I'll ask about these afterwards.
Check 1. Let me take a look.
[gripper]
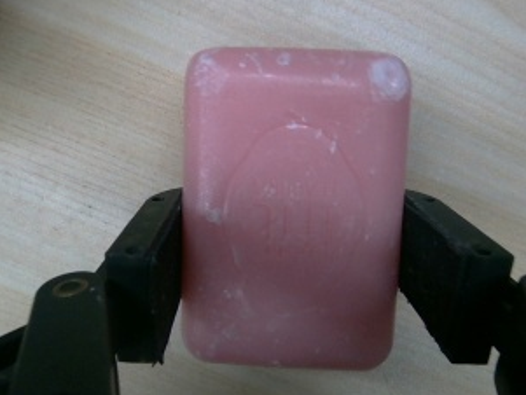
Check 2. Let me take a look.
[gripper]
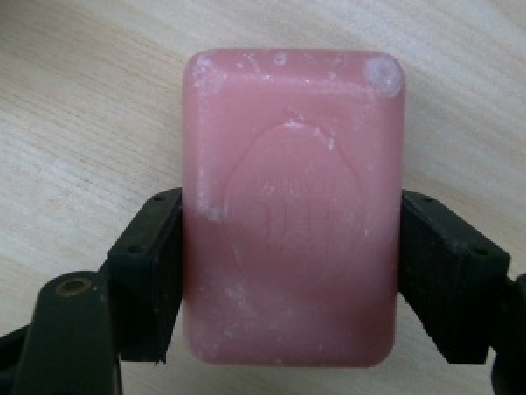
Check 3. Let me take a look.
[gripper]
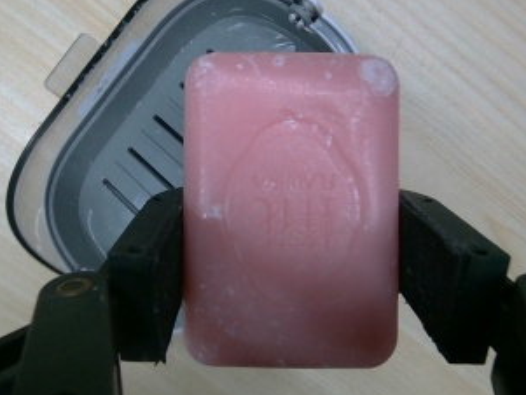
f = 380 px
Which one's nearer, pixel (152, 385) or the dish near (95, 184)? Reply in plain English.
The dish near (95, 184) is closer.

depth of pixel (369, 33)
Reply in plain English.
Close to 17.4 cm.

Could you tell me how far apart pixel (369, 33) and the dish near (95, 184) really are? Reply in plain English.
About 13.8 cm.

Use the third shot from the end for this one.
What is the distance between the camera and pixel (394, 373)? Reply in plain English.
It's roughly 12.2 cm from the lens.

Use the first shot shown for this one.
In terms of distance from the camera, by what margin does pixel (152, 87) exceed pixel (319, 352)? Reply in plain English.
Close to 2.7 cm.

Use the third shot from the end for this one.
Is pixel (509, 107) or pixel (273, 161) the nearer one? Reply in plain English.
Pixel (273, 161) is in front.

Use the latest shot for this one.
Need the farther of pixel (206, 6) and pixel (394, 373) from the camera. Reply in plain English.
Pixel (394, 373) is deeper.

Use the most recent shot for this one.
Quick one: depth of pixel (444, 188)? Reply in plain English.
It's 18.5 cm away.

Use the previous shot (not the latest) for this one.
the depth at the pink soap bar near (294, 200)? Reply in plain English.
Depth: 7.4 cm.

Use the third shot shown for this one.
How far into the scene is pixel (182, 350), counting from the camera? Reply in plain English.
The camera is 19.1 cm from pixel (182, 350).

